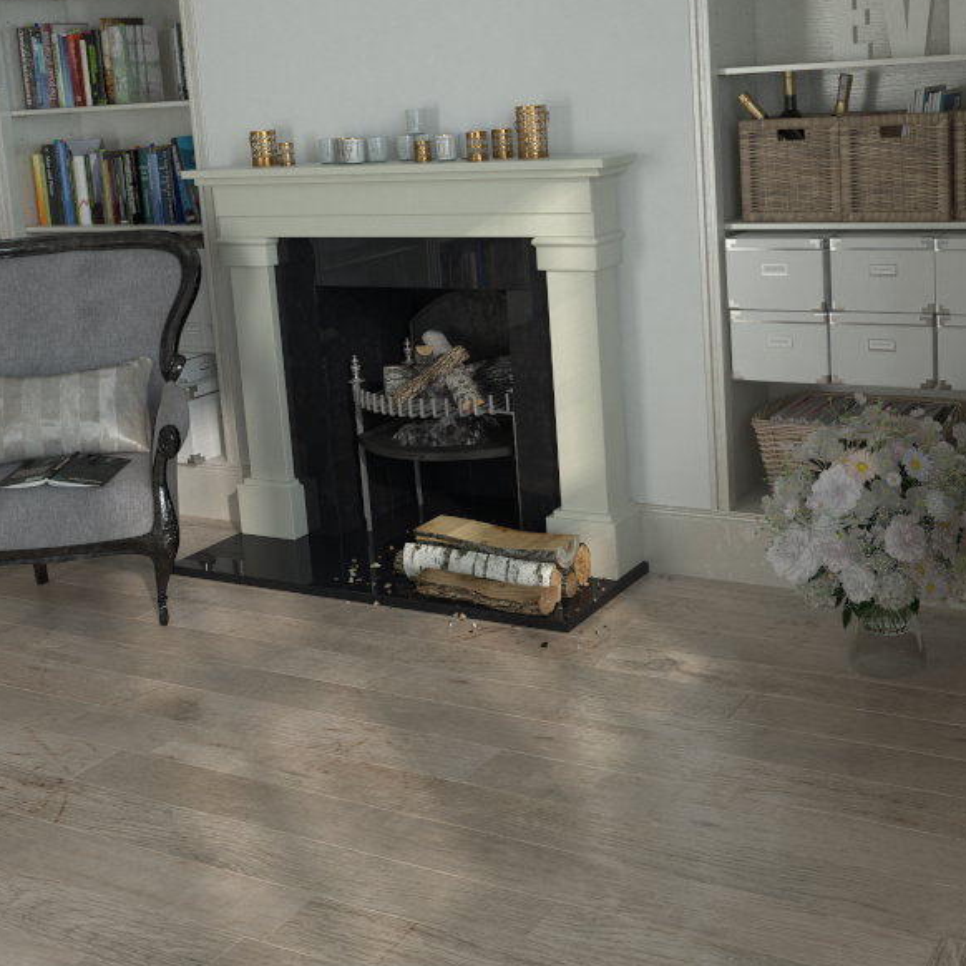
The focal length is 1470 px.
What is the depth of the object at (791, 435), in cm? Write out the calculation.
Edges: (826, 395), (766, 473)
True span ~ 27.5 cm
Span in pixels = sqrt((826 - 766)**2 + (473 - 395)**2) = 98 px
Depth = focal length * true span / span in pixels = 1470 * 27.5 / 98 = 412.5 cm
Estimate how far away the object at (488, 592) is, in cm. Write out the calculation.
Edges: (415, 590), (561, 592)
True span ~ 38.6 cm
Span in pixels = sqrt((561 - 415)**2 + (592 - 590)**2) = 146 px
Depth = focal length * true span / span in pixels = 1470 * 38.6 / 146 = 388.6 cm
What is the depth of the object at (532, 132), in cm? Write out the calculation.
Edges: (531, 105), (532, 159)
True span ~ 14.8 cm
Span in pixels = sqrt((532 - 531)**2 + (159 - 105)**2) = 54 px
Depth = focal length * true span / span in pixels = 1470 * 14.8 / 54 = 402.9 cm
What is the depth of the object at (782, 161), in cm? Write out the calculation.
Edges: (788, 117), (788, 221)
True span ~ 27.8 cm
Span in pixels = 221 - 117 = 104 px
Depth = focal length * true span / span in pixels = 1470 * 27.8 / 104 = 392.9 cm
